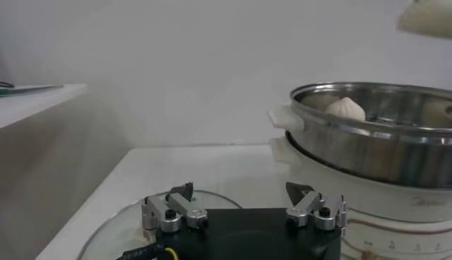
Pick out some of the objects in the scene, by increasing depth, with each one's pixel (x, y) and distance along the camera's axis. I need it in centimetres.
stainless steel steamer pot: [405, 138]; 25.4 cm
white electric cooker: [385, 221]; 30.2 cm

